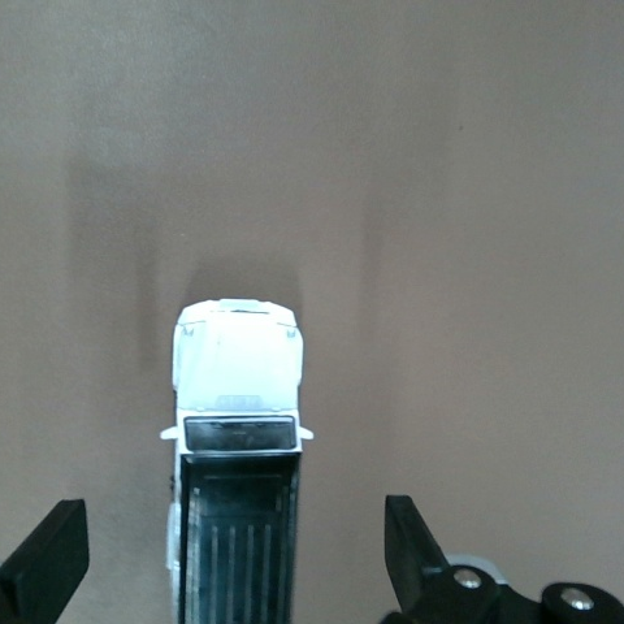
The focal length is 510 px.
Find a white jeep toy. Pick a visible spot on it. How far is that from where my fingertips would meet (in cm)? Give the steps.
Where the fingertips would meet: pixel (238, 508), depth: about 16.4 cm
White jeep toy: pixel (237, 443), depth: about 17.6 cm
Forward = object depth - fingertip depth = 17.6 - 16.4 = 1.2 cm
Right of the fingertips: about -0.1 cm
Down from the fingertips: about -1.8 cm
Total distance = sqrt(forward^2 + right^2 + down^2) = sqrt(1.2^2 + (-0.1)^2 + (-1.8)^2) = 2.2 cm
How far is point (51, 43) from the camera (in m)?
0.196
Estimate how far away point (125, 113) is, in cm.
20.3
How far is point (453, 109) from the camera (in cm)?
22.3
